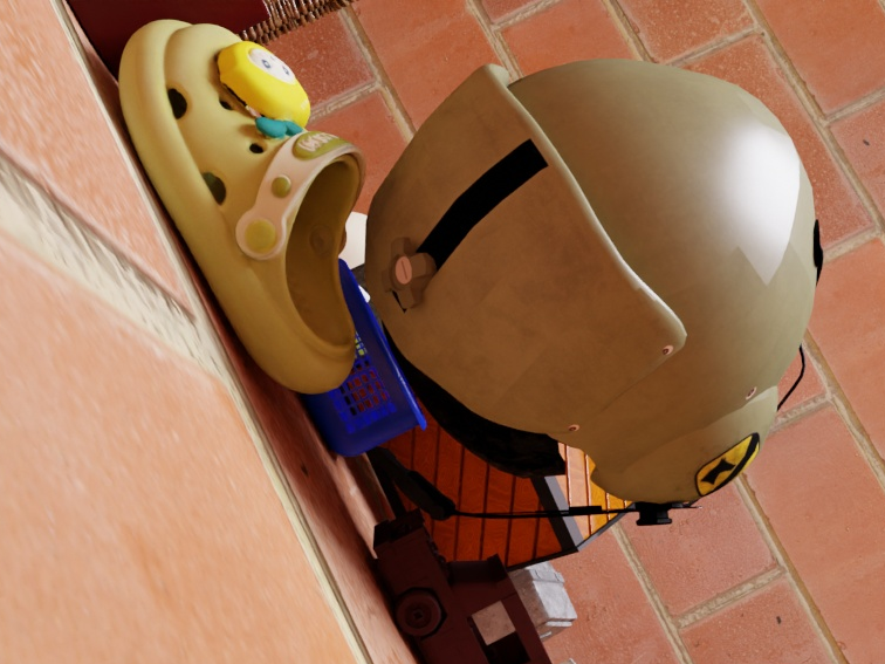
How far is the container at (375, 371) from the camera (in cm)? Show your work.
Edge pixels: (339, 259), (418, 429)
True span ≈ 11.5 cm
Span in the image = sqrt((418 - 339)^2 + (429 - 259)^2) = 187 px
Focal length ≈ 1070 px
Depth = focal length * true span / span in the image = 1070 * 11.5 / 187 = 65.8 cm
